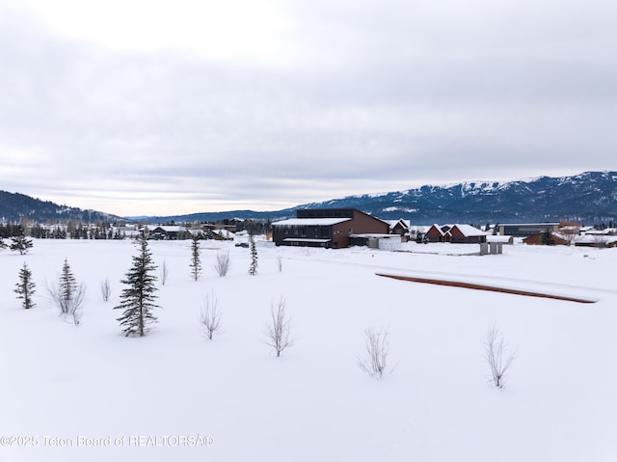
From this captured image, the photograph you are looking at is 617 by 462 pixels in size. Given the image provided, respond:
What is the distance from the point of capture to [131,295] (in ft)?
55.2

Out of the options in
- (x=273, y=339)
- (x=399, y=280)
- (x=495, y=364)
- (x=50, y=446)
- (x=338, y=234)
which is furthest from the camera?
(x=338, y=234)

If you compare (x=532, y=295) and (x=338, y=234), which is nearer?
(x=532, y=295)

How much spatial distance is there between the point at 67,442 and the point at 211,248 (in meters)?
65.3

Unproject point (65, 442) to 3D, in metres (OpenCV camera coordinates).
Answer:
(-5.60, 4.86, 8.46)

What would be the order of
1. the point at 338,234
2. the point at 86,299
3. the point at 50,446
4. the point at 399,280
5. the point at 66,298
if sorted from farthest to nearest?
the point at 338,234 → the point at 399,280 → the point at 86,299 → the point at 66,298 → the point at 50,446

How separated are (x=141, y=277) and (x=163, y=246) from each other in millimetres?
66580

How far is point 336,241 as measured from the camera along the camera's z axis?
2640 inches

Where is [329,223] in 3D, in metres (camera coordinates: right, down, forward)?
(3.78, -1.41, 67.12)

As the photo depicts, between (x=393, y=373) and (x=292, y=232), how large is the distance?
58.6 meters

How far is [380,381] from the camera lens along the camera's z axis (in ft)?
38.7

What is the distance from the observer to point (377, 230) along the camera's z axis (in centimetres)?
7575

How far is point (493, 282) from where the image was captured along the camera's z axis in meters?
28.4

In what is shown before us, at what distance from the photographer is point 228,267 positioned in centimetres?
4056

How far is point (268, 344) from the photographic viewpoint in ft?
49.3

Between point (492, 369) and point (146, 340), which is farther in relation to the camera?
point (146, 340)

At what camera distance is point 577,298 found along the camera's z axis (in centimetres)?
2317

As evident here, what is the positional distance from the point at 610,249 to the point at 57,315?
63.2 meters

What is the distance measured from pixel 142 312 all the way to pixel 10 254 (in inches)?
2426

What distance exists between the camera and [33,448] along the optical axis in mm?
8234

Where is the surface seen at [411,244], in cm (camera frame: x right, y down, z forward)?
(2085, 274, 7469)

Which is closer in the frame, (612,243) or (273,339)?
(273,339)

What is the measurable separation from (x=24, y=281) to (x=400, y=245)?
54840mm
